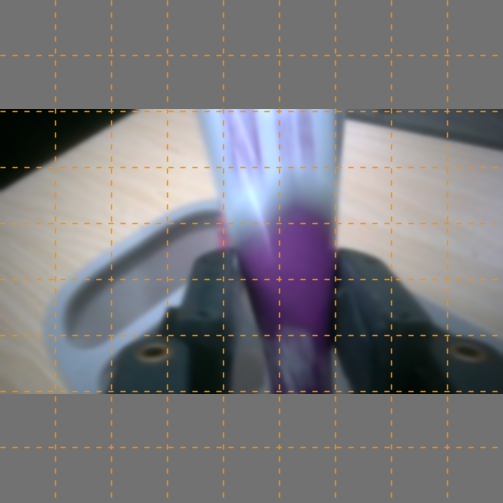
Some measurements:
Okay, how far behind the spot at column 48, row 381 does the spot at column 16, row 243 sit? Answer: 106 millimeters
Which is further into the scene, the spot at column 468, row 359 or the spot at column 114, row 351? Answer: the spot at column 114, row 351
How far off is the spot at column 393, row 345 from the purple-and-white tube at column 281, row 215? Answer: 33 millimeters
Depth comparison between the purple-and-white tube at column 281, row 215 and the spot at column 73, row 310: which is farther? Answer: the spot at column 73, row 310
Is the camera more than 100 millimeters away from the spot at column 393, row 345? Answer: no
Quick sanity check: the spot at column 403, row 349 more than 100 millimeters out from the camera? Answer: no
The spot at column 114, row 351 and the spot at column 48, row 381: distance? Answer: 167 millimeters
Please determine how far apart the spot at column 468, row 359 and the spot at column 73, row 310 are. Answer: 111 millimeters
